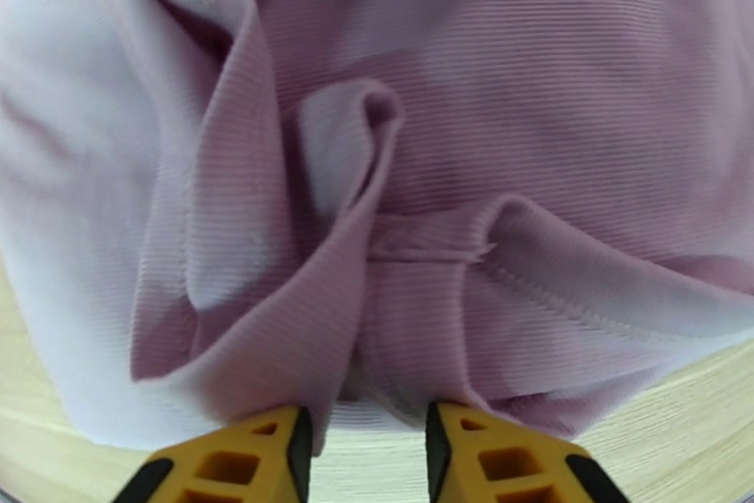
how should u move the fingers to reach the pale lilac garment at (395, 152) (side, height, depth)
In millimetres, please. Count right and down and forward as positive.
Answer:
[+5, -50, +42]
